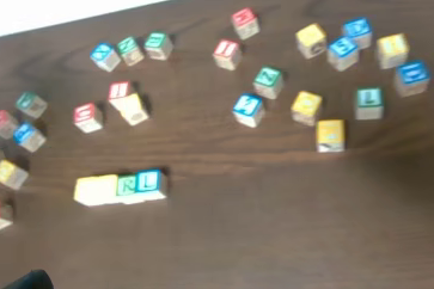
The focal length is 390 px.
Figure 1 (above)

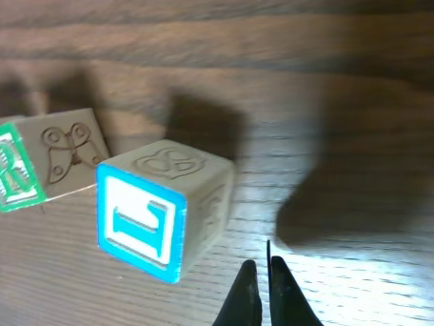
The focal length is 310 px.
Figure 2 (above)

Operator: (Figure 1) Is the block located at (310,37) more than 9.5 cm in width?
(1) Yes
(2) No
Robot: (2)
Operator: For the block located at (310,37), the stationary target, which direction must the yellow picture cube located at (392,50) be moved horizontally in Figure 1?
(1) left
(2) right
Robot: (1)
